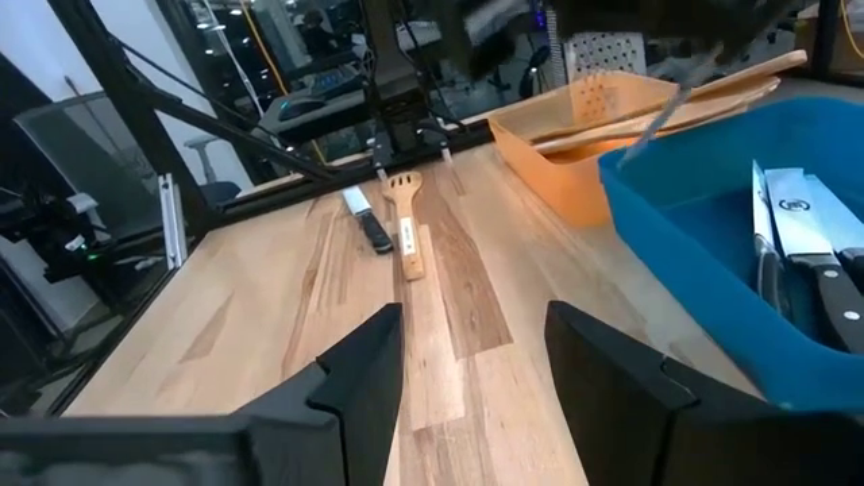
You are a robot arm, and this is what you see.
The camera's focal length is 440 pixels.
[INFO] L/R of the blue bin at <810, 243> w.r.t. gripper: Right
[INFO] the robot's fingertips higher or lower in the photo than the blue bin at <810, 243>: Lower
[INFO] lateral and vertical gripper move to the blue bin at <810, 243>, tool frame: Right 23.7 cm, down 4.8 cm
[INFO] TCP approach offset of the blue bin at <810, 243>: 17.8 cm
